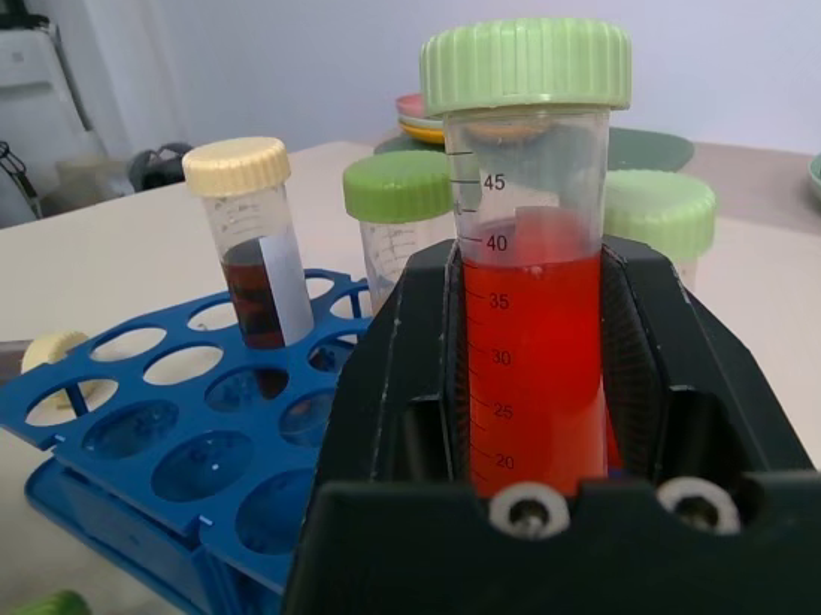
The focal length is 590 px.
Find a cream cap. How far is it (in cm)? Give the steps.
Position in the image: (241, 166)
Endpoints: (185, 178), (287, 155)
Apparent span = √((287 − 185)² + (178 − 155)²) = 105 px
True span ≈ 3.3 cm
Distance = focal length × true span ÷ apparent span = 590 × 3.3 ÷ 105 = 18.5 cm
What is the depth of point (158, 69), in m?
1.123
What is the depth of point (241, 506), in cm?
14.4
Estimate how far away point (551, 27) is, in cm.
7.7
